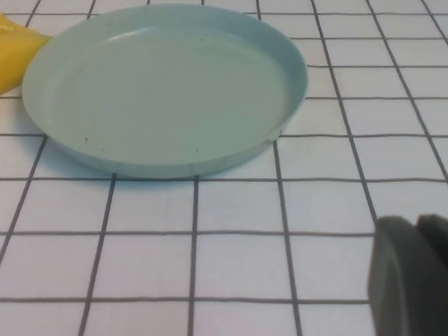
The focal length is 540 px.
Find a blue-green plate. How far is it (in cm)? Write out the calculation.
Position in the image: (159, 83)
Edges: (21, 91), (305, 91)
Size in the image = 305 - 21 = 284 px
Real size ≈ 19.1 cm
Depth = focal length × real size / size in the image = 540 × 19.1 / 284 = 36.3 cm
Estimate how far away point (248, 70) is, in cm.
40.9
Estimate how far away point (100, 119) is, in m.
0.366
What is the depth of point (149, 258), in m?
0.283
